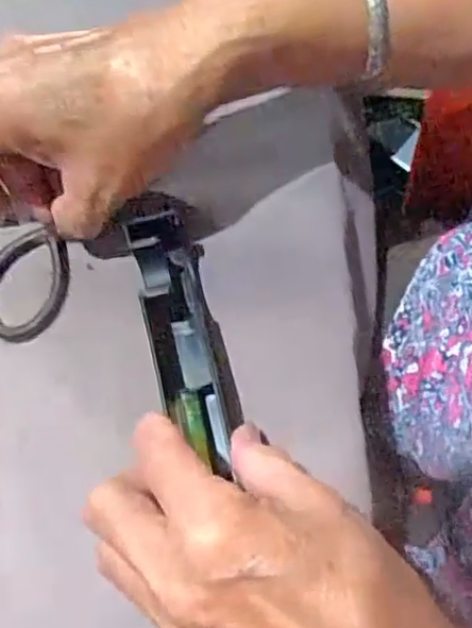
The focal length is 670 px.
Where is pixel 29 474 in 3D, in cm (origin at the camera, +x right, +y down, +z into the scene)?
(-9.4, 7.6, 31.4)

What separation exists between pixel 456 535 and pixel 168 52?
0.812 ft

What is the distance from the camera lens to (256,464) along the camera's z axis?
0.819ft

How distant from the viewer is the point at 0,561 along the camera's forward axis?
0.296 metres

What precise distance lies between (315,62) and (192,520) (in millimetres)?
194

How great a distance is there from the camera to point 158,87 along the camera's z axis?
26.8 cm

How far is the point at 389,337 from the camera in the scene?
0.414 metres

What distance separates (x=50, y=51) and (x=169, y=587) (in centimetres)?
20.7

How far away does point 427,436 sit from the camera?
0.360m

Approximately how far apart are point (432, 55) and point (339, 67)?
0.143 feet

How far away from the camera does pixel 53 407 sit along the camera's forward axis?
326 millimetres

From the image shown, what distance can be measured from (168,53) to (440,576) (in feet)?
0.891

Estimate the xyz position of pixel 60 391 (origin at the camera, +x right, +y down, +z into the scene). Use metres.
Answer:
(-0.082, 0.039, 0.328)

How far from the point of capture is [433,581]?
0.330m

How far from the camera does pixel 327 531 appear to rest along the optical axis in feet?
0.690

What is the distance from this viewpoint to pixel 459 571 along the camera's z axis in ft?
1.018

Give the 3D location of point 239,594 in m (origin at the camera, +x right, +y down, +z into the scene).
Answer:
(0.001, 0.086, 0.195)
